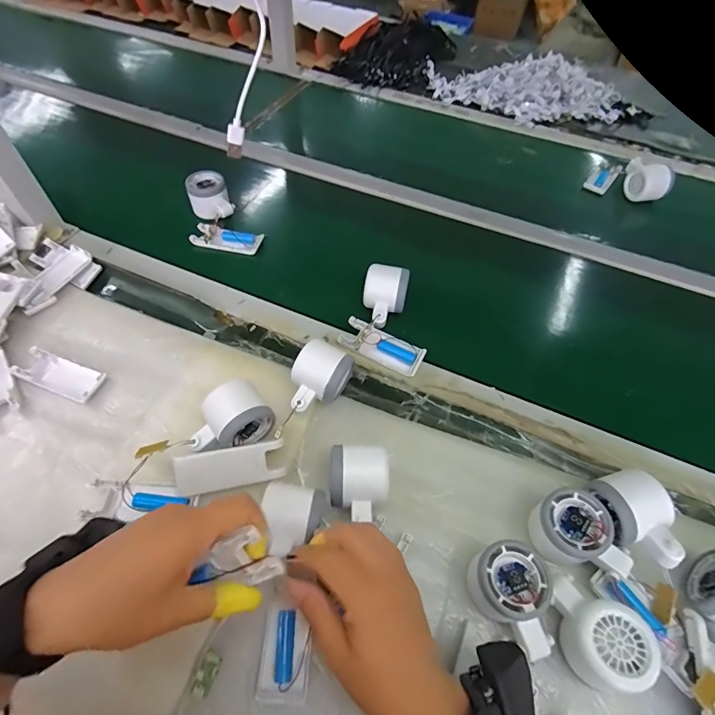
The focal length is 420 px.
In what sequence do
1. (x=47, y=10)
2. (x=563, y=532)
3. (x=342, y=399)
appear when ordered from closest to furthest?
(x=563, y=532) < (x=342, y=399) < (x=47, y=10)

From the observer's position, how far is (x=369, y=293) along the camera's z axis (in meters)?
0.536

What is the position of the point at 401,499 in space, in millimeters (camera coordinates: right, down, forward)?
(44, 143, 417)

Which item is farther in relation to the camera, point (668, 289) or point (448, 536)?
point (668, 289)

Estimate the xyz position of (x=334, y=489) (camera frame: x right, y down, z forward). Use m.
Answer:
(-0.021, 0.122, 0.385)

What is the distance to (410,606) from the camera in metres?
0.293

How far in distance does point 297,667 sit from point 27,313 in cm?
50.8

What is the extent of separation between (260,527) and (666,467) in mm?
433

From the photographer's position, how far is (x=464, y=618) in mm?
360

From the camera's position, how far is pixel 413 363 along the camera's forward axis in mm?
500

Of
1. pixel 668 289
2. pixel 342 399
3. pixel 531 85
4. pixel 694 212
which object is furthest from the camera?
pixel 531 85

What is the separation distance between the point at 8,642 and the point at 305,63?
1166 mm

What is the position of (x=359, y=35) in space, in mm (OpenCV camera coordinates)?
(4, -792, 1022)

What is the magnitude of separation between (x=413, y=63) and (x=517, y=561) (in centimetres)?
108.0

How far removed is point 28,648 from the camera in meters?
0.213

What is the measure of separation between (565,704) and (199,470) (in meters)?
0.360

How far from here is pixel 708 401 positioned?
0.601m

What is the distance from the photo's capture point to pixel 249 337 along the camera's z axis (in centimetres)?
52.9

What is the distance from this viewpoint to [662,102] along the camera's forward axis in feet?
3.097

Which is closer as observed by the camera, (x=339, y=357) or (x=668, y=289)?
(x=339, y=357)

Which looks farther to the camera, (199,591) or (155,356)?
(155,356)

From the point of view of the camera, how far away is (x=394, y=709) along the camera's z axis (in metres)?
0.247

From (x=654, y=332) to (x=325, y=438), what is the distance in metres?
0.577
